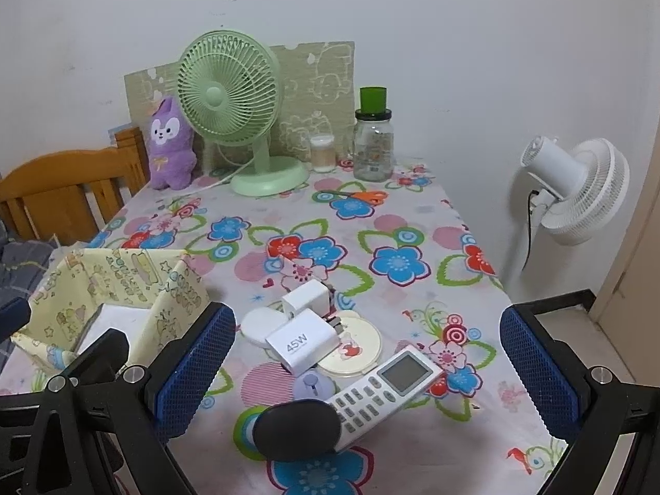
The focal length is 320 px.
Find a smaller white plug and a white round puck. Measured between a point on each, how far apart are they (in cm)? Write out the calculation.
Smaller white plug: at (305, 298), depth ≈ 31.7 cm
White round puck: at (261, 323), depth ≈ 31.1 cm
Gap across the image ≈ 5.6 cm
Depth gap = 31.7 − 31.1 = 0.6 cm
Total distance = √(gap across the image² + depth gap²) = √(5.6² + 0.6²) = 5.6 cm
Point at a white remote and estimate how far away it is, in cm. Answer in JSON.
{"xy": [384, 391], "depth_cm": 24.3}
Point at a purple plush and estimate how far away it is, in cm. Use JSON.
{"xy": [167, 145], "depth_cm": 59.9}
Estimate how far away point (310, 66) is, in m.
0.650
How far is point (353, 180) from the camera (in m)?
0.656
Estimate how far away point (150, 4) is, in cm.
50.6
